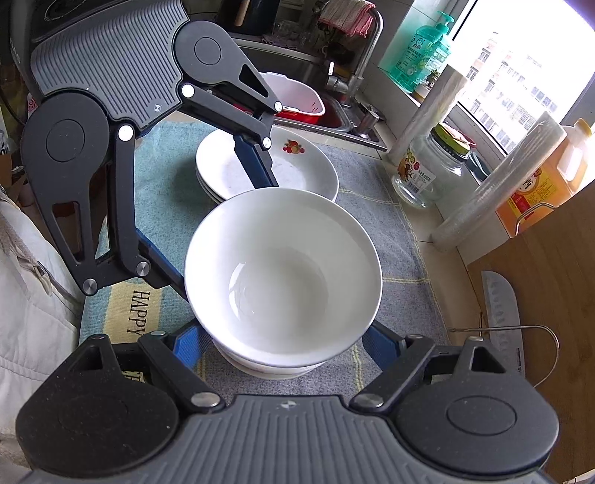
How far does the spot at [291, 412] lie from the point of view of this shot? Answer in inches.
That's 2 in.

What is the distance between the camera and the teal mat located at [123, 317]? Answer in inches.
I'd say 9 in.

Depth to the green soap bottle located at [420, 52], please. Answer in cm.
54 cm.

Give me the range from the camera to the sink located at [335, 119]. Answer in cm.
Roughly 59 cm.

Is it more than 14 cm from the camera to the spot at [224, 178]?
Yes

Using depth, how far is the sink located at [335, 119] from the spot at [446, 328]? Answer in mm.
My estimate is 503 mm.

